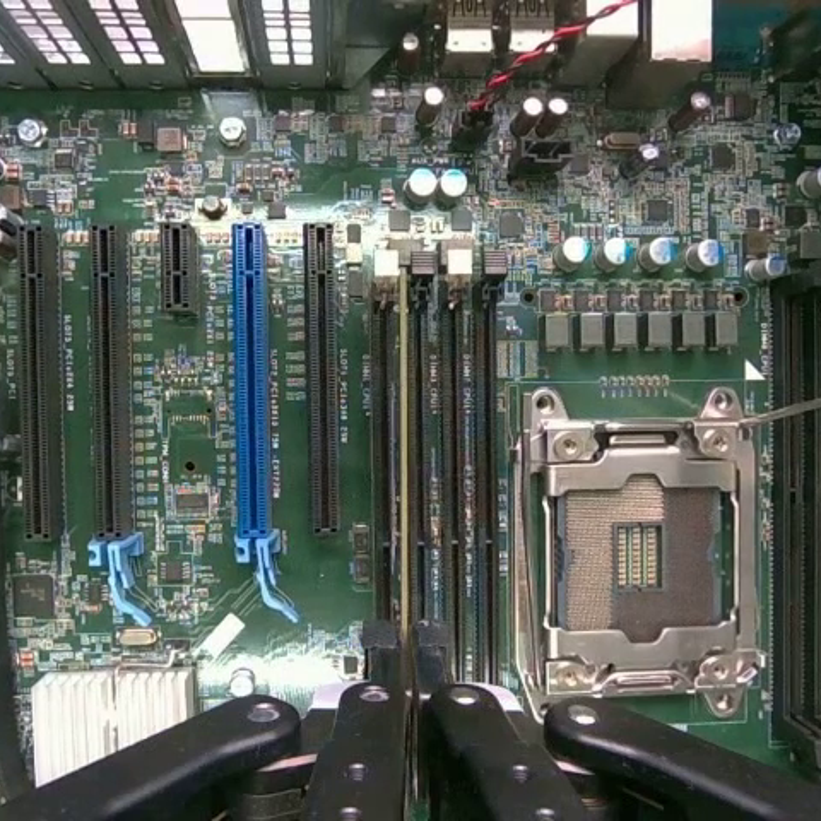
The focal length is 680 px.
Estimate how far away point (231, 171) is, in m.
0.201
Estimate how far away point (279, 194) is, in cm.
20.1
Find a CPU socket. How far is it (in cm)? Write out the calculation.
Location: (633, 577)
Opposite edges: (637, 419), (637, 695)
Span in pixels = 695 - 419 = 276 px
Real span ≈ 8.4 cm
Depth = focal length · real span / span in pixels = 680 · 8.4 / 276 = 20.7 cm
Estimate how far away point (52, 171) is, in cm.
19.8
